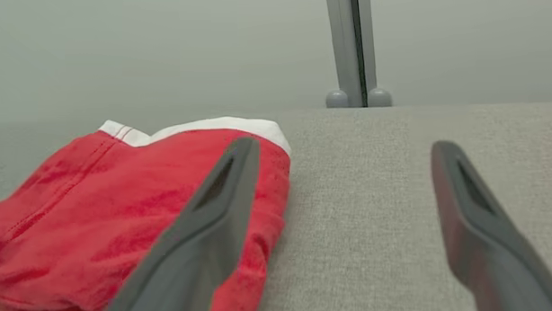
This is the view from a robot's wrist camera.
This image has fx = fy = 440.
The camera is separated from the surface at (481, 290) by 0.08 m.
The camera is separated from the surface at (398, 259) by 0.25 m.
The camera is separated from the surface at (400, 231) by 0.27 m.
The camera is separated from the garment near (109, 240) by 0.23 m.
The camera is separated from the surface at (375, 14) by 0.64 m.
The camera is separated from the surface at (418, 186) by 0.30 m.
